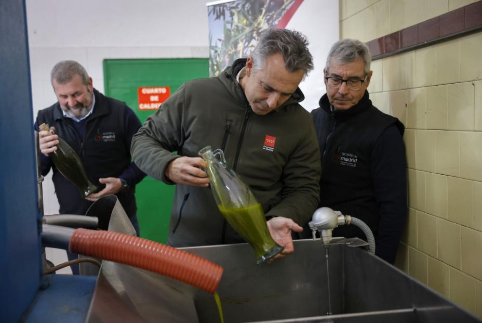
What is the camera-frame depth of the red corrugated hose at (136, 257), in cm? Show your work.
Opposite edges: (72, 234), (220, 278)
Actual size across the line of sight ≈ 30.8 cm
Apparent size = √((220 - 72)² + (278 - 234)²) = 154 px
Focal length ≈ 440 px
Distance from the camera = focal length · actual size / apparent size = 440 · 30.8 / 154 = 88.0 cm
